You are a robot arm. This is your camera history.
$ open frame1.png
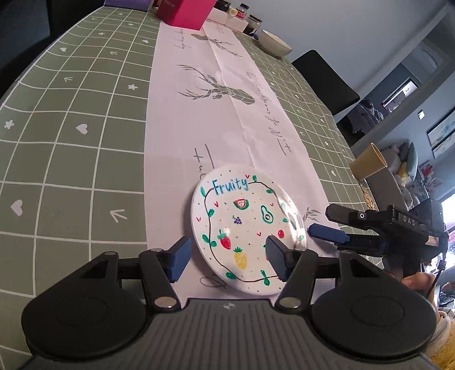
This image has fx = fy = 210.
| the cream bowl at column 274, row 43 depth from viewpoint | 67 cm |
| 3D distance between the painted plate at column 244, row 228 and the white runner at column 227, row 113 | 19 cm |
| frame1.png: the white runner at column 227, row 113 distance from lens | 32 cm |
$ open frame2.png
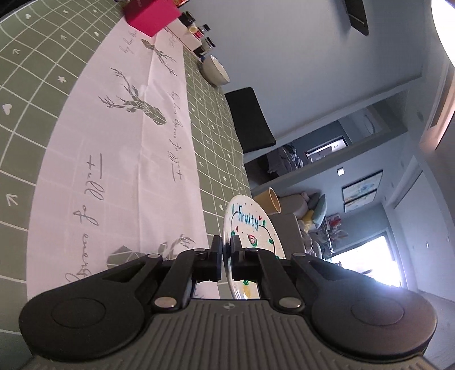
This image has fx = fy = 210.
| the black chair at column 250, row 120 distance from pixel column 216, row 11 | 56 cm |
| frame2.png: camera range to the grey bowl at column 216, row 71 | 76 cm |
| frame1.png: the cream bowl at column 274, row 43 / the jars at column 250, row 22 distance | 22 cm |
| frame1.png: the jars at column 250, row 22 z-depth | 74 cm |
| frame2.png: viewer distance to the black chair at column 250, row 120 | 87 cm |
